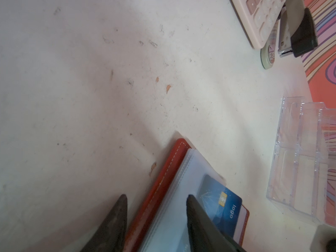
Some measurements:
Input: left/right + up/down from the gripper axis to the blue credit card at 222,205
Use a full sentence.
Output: Aligning the claw with the blue credit card at 222,205 in the end effector's frame takes 2.4 inches to the right and 1.3 inches down.
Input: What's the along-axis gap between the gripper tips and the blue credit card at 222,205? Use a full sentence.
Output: In the gripper's forward direction, the gap from the tips to the blue credit card at 222,205 measures 0.9 inches.
